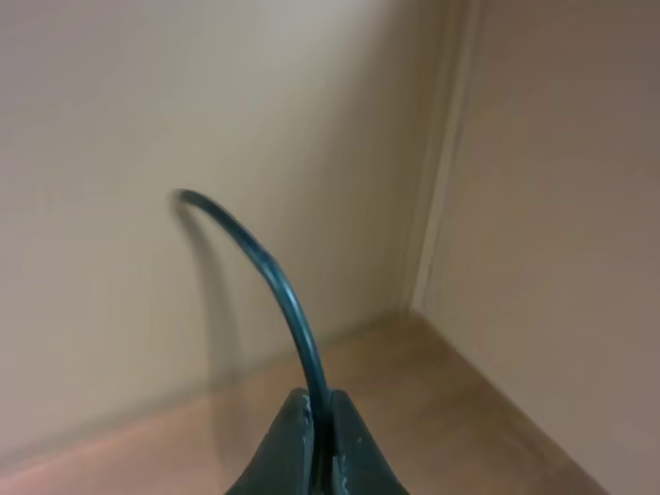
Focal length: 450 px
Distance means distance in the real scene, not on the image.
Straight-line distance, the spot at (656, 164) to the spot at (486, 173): 243 mm.
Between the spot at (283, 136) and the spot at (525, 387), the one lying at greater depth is the spot at (525, 387).
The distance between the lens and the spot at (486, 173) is 714 mm.
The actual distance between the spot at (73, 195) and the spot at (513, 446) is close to 733 mm.
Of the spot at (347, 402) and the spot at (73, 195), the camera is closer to the spot at (347, 402).
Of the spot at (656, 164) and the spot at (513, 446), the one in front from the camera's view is the spot at (656, 164).
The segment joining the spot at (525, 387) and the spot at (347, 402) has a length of 777 mm.
